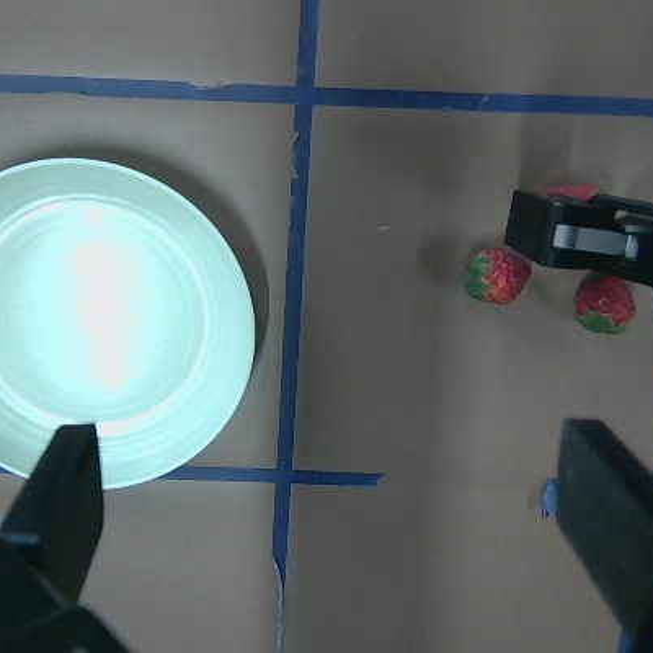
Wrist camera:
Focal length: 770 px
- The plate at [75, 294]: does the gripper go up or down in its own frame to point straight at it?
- down
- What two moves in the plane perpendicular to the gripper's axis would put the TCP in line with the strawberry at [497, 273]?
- right by 10.6 centimeters and down by 2.4 centimeters
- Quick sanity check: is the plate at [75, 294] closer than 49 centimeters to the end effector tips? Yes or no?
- yes
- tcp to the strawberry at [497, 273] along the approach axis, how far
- around 26.4 centimeters
